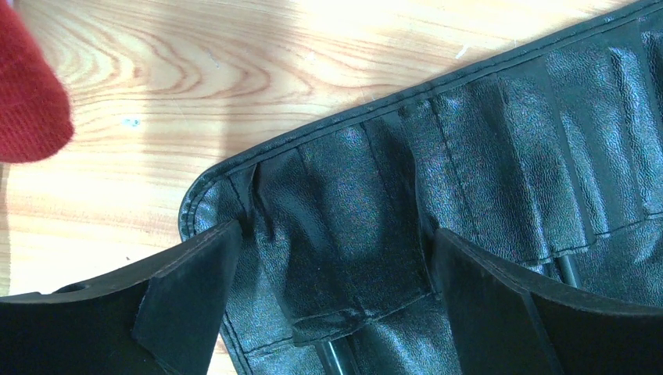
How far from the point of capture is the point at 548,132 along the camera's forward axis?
14.0 cm

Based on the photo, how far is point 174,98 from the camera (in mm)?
145

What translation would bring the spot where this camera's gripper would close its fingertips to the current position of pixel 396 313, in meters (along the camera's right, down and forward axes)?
(0.027, 0.036, 0.000)

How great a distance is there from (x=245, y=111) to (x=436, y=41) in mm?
87

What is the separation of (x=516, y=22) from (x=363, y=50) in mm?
66

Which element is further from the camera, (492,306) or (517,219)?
(517,219)

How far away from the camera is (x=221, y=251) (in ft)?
0.412

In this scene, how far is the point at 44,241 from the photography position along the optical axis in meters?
0.153

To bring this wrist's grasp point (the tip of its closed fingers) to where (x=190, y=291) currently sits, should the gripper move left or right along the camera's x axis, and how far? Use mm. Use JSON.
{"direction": "left", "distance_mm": 43}

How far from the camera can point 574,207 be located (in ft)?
0.472

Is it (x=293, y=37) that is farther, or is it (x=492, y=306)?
(x=293, y=37)

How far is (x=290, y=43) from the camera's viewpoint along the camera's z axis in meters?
0.142

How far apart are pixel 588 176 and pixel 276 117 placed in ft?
0.449

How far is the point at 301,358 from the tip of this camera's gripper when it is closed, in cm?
6.0

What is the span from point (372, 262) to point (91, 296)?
0.104 m

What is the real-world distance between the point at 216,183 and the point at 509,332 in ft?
0.396

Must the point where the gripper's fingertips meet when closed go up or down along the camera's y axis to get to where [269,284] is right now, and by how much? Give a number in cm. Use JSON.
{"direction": "down", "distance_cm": 2.3}

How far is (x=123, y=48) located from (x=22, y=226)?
0.307ft

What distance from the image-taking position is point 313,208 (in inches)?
5.71

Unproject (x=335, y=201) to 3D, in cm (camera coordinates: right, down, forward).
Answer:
(-0.1, 0.5, 14.5)

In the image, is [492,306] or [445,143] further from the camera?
[445,143]

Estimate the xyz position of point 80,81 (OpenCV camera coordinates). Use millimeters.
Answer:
(-111, -47, 143)

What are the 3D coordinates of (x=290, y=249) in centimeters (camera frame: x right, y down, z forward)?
(-2.0, 2.6, 14.7)

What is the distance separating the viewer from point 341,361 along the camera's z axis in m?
0.152

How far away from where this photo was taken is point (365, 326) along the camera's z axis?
0.150 m
